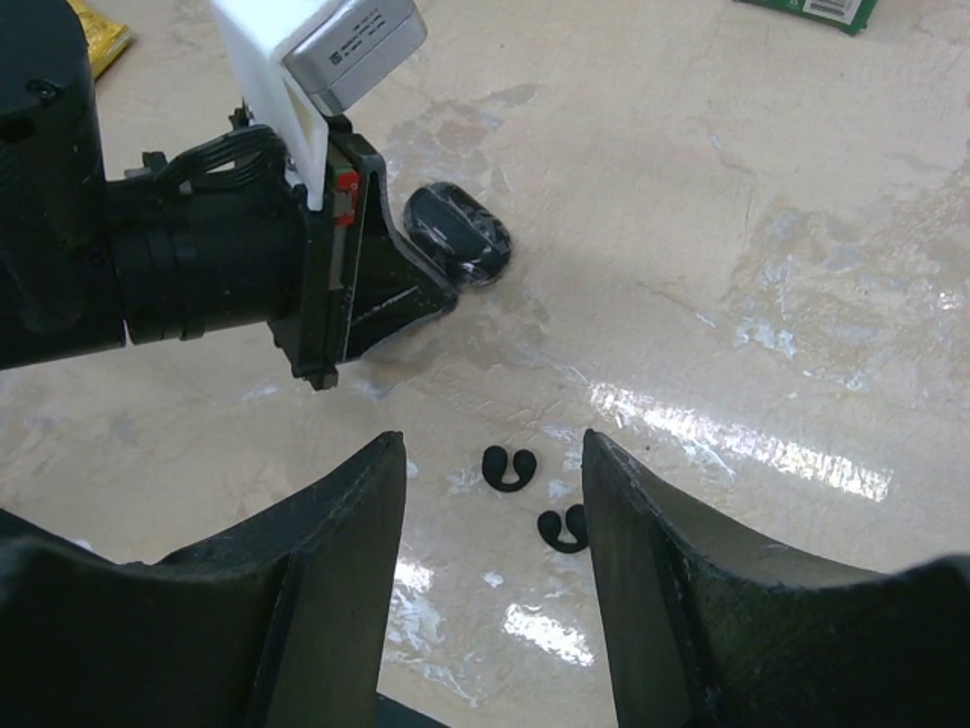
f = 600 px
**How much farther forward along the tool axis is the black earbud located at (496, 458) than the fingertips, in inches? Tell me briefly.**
Looks like 3.0 inches.

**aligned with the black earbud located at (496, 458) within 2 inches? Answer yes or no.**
No

